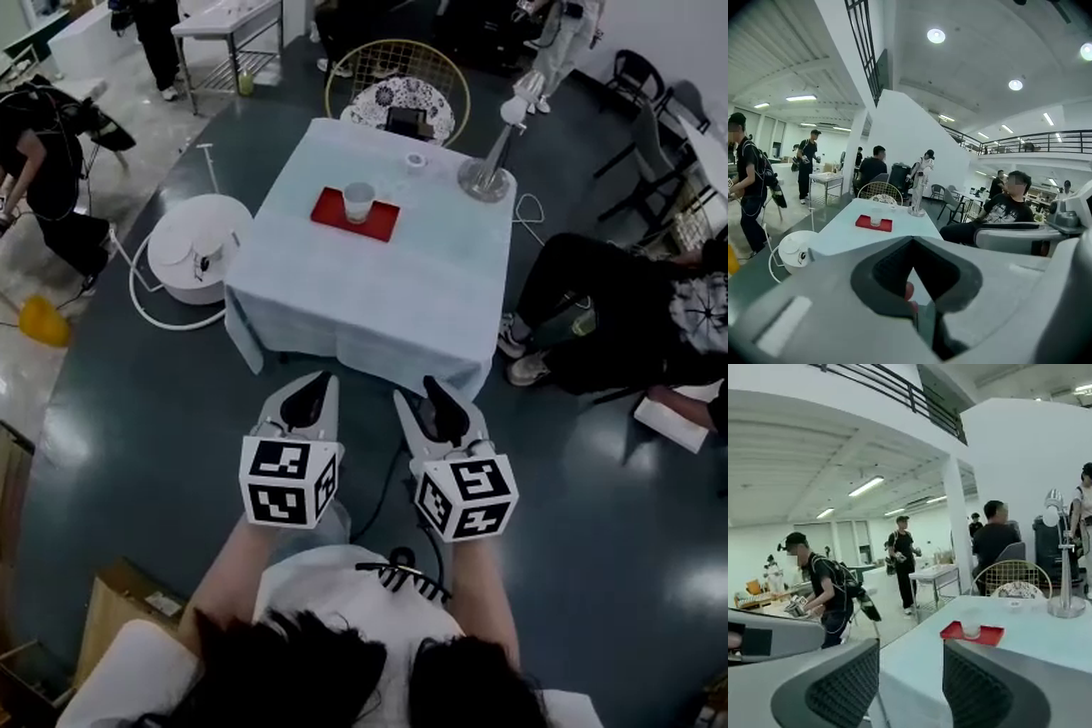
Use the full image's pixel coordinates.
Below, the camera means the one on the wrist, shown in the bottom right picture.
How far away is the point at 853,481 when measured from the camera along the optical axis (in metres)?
4.059

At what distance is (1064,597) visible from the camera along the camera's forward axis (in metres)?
0.533

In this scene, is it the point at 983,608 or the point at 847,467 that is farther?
the point at 847,467

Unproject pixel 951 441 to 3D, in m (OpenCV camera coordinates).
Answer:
(0.747, -1.920, 3.037)

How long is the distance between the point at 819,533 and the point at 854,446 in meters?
4.618

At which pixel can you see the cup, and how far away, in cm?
(972, 629), 52.5 cm

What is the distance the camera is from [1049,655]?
1.164 feet

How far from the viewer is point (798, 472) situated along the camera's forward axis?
298.5cm

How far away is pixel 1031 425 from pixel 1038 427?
142 millimetres

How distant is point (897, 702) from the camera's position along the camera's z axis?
414 millimetres

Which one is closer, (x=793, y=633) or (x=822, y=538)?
(x=793, y=633)

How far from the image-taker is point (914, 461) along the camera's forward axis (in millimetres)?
3635

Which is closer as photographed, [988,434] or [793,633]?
[793,633]

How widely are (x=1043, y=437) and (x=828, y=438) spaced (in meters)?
3.522

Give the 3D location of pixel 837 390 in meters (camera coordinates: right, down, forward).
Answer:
(-0.736, -1.589, 1.472)

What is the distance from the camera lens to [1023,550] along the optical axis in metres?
1.628

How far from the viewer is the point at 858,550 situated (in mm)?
6269

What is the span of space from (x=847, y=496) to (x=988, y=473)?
3.725 m
